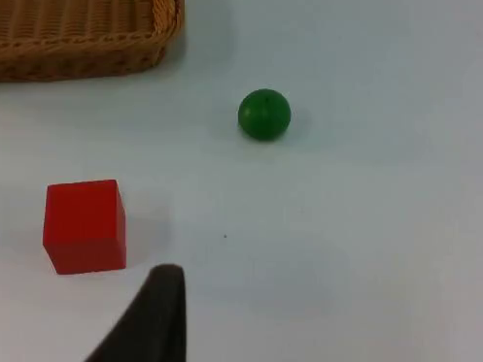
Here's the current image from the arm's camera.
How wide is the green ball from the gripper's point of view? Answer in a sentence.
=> I'd put it at 45 mm.
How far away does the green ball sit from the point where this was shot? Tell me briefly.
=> Maybe 483 mm.
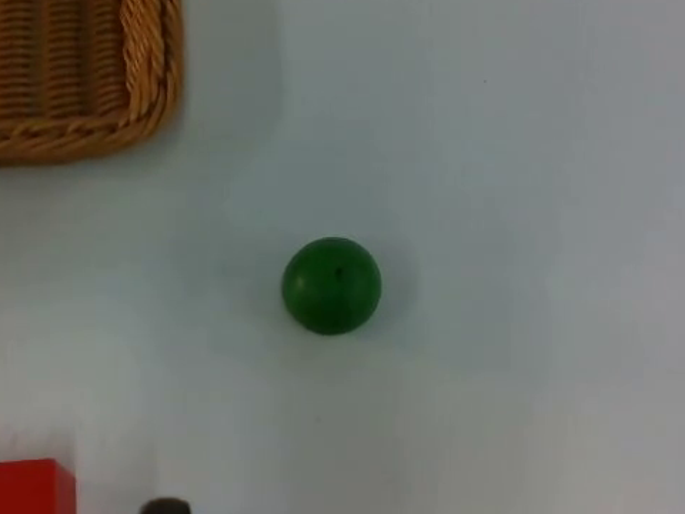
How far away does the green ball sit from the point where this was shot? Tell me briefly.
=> Maybe 378 mm.
